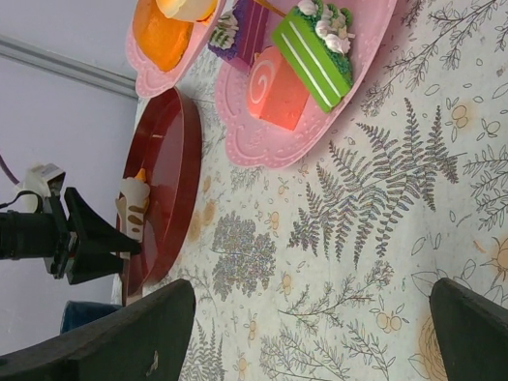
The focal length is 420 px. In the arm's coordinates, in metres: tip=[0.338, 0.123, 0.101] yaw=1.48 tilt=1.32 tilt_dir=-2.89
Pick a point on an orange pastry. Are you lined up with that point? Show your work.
Orange pastry: at (161, 33)
Going straight down, the gripper lands at: (468, 305)
Error right in the picture ~ -0.138 m
Error up in the picture ~ 0.193 m
Picture right, in the arm's axes = (cos(yaw), sin(yaw)) = (cos(1.48), sin(1.48)) = (0.091, 0.996)
Picture up, in the arm's axes = (-sin(yaw), cos(yaw)) = (-0.996, 0.091)
Move = error right * picture right + error up * picture up = -0.138 * (0.091, 0.996) + 0.193 * (-0.996, 0.091) = (-0.205, -0.120) m
Goal = tip + move = (0.338, 0.123) + (-0.205, -0.120) = (0.133, 0.003) m
Distance to move = sqrt((-0.205)**2 + (-0.120)**2) = 0.238 m
Lined up (within 0.02 m)? 0.238 >= 0.02, so no
